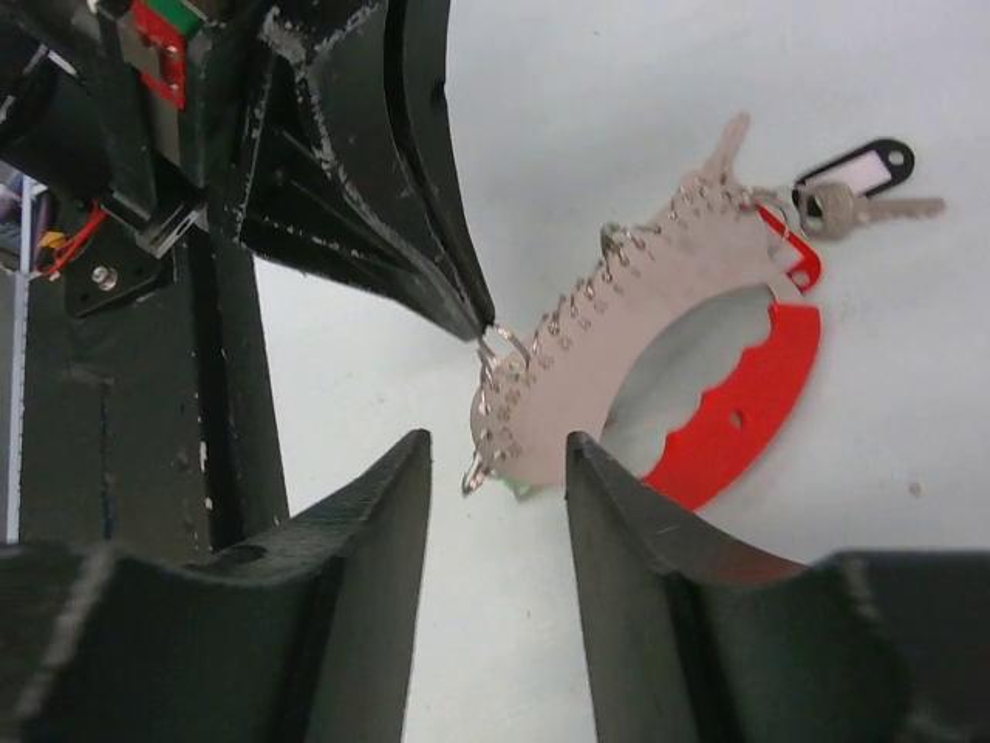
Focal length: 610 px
Would the silver key located at (846, 209) remain out ahead of the end effector after it moves 50 millimetres forward? (yes/no) -> yes
quick check: the silver key located at (846, 209) left or right of the tool tip
Answer in a sentence. -> Relative to the gripper, the silver key located at (846, 209) is on the right.
